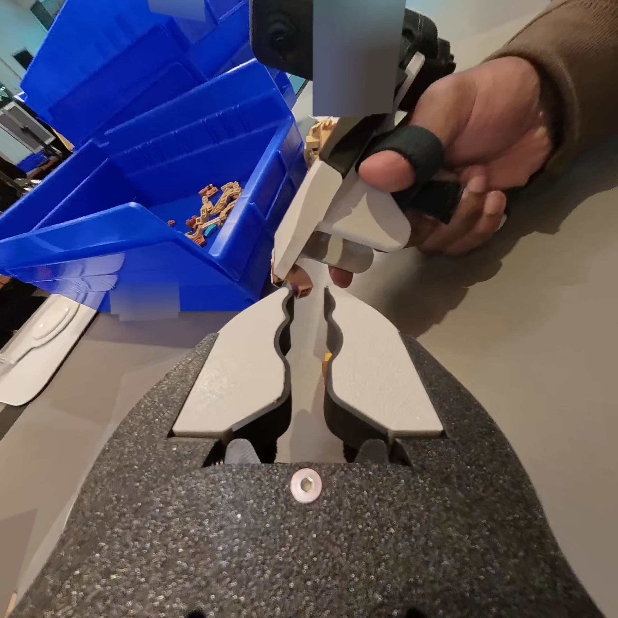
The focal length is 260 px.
<question>I'd like the distance from the camera to the spot at pixel <614, 431>. Use meters.</question>
<answer>approximately 0.119m</answer>
<question>Q: distance between the spot at pixel <360, 310> and the spot at pixel <575, 162>? Use meters.</question>
<answer>approximately 0.245m</answer>
<question>Give the depth of the spot at pixel <90, 147> relative to the camera. Use meters.</question>
<answer>approximately 0.349m</answer>
